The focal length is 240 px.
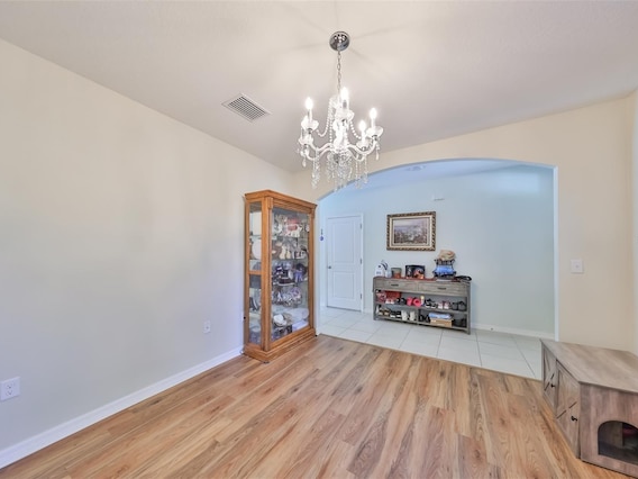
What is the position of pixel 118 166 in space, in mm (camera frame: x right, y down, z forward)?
(-1606, -580, 1907)

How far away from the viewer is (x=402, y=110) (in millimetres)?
2130

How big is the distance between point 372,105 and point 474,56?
0.75 m

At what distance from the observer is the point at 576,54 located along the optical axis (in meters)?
1.51

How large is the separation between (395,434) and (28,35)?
3.40 m

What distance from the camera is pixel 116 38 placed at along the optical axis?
144 cm

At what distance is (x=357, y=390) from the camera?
2138mm

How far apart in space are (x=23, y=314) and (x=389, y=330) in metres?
3.85

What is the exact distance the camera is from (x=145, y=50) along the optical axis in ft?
4.99

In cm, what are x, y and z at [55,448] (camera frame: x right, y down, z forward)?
(-169, 134, 152)

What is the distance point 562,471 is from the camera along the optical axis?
1340 mm

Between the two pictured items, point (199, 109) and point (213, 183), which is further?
point (213, 183)

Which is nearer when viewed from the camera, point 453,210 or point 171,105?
point 171,105

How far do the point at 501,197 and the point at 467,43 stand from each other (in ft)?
10.0

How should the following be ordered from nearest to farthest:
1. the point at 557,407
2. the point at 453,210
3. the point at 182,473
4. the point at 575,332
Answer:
the point at 182,473 → the point at 557,407 → the point at 575,332 → the point at 453,210

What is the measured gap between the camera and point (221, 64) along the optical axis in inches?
64.4

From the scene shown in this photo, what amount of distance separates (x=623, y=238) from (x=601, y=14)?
1.65 m

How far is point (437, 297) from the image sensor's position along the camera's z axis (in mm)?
4029

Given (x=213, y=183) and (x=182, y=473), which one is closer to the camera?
(x=182, y=473)

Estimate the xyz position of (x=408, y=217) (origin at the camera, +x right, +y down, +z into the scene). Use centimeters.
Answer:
(166, -40, 439)

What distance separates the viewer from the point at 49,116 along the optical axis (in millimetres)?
1599

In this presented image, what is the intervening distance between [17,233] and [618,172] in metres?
4.34

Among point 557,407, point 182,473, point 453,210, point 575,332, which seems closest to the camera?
point 182,473
